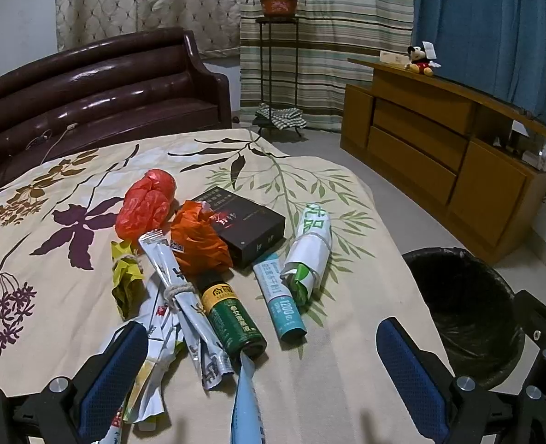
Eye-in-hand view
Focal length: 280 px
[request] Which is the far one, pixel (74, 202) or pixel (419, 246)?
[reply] pixel (419, 246)
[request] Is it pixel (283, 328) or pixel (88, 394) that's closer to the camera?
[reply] pixel (88, 394)
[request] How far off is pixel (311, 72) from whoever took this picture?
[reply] 79.8 in
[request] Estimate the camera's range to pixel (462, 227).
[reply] 45.7 in
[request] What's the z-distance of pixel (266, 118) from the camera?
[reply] 80.2 in
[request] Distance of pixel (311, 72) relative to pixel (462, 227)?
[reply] 63.2 in
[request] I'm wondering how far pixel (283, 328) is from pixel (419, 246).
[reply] 47.3 in
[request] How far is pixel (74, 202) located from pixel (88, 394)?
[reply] 13.3 in
